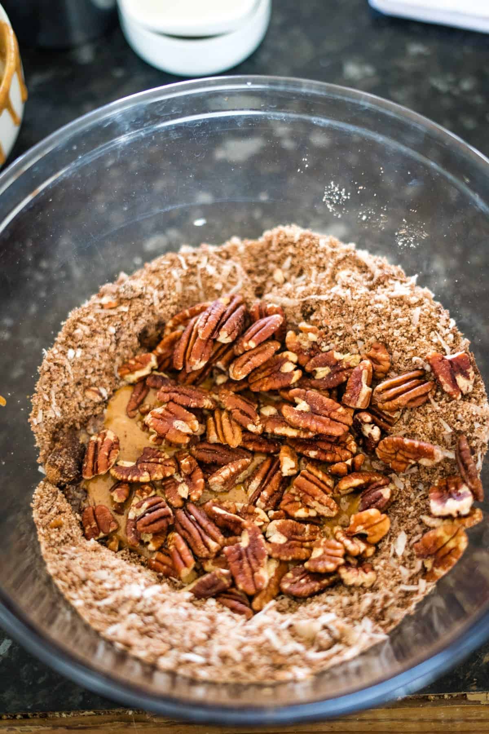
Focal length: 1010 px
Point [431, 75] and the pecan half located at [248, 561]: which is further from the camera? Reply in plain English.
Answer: I'd go with point [431, 75].
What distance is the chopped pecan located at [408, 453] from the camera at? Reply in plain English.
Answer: I'd say 41.4 cm.
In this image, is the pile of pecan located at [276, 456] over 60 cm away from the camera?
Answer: No
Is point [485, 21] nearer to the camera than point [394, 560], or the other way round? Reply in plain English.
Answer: Point [394, 560] is in front.
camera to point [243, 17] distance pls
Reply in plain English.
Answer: It's 48.3 cm away.
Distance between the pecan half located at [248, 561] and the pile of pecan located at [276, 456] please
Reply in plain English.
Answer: roughly 5.2 cm
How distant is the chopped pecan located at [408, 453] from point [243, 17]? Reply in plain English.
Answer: 22.5 cm or so.
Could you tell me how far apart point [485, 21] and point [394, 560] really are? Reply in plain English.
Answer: I get 28.8 cm.
